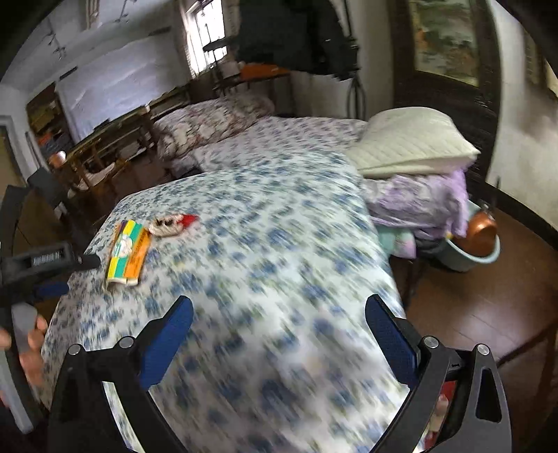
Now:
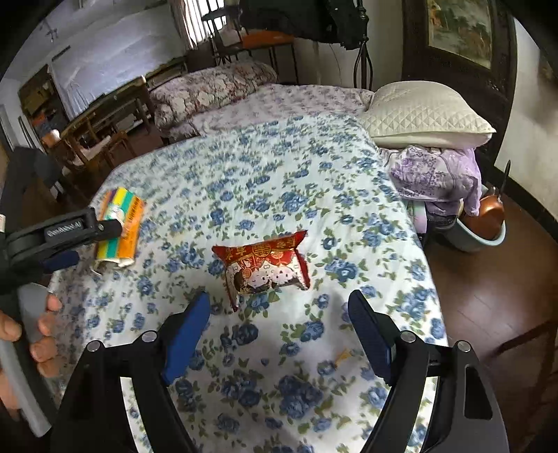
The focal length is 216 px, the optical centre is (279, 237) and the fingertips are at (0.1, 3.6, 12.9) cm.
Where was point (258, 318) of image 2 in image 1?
[244, 332]
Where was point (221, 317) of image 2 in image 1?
[214, 331]
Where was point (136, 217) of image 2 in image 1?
[143, 246]
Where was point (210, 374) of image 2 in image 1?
[205, 377]
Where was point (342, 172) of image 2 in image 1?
[321, 209]
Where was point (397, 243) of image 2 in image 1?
[365, 270]
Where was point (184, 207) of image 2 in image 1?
[186, 240]
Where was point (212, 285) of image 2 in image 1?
[208, 306]
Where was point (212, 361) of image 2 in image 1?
[207, 367]
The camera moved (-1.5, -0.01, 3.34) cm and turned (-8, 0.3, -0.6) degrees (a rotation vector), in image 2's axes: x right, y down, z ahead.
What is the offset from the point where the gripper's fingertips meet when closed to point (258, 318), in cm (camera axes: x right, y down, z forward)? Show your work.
Match in image 1: (244, 332)
Lens distortion: too large to triangulate
Estimated depth: about 13.2 cm
Right of the camera: about -1.4 cm
Down from the camera: about 5.2 cm
From the fingertips = (right, down, depth) - fingertips = (-1.4, 5.2, 13.2) - (0.1, 3.6, 12.9) = (-1.5, 1.6, 0.3) cm
Between the fingers? maybe
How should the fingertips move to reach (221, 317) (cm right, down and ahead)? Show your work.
Match in image 1: (214, 331)
Lens distortion: too large to triangulate
Estimated depth: about 13.6 cm
Right of the camera: about -4.0 cm
Down from the camera: about 5.4 cm
From the fingertips = (right, down, depth) - fingertips = (-4.0, 5.4, 13.6) - (0.1, 3.6, 12.9) = (-4.1, 1.8, 0.7) cm
Between the fingers? no
